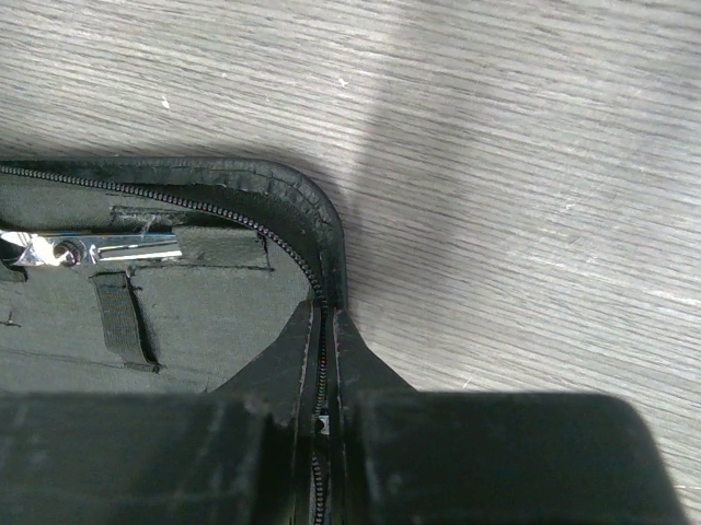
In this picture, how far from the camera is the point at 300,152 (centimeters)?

~14.1 cm

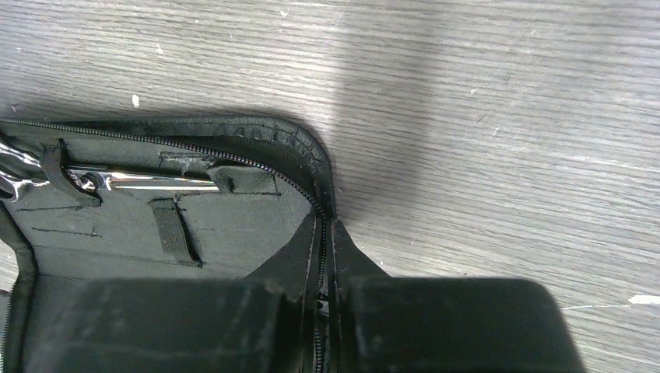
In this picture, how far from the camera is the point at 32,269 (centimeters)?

~22.6 cm

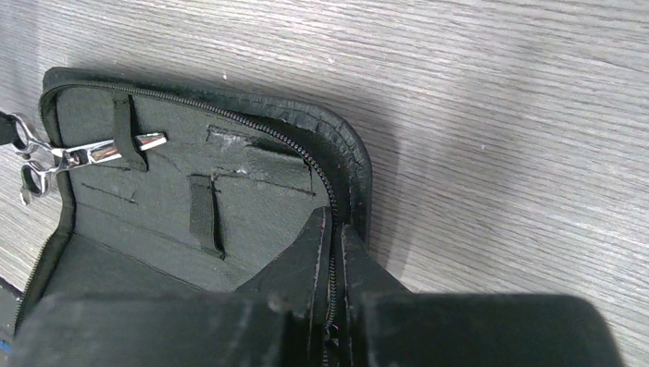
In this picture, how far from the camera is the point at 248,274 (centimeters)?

~20.0 cm

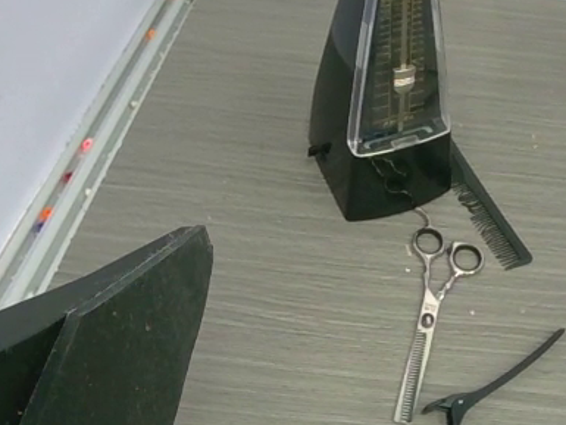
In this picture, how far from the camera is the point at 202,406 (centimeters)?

~41.1 cm

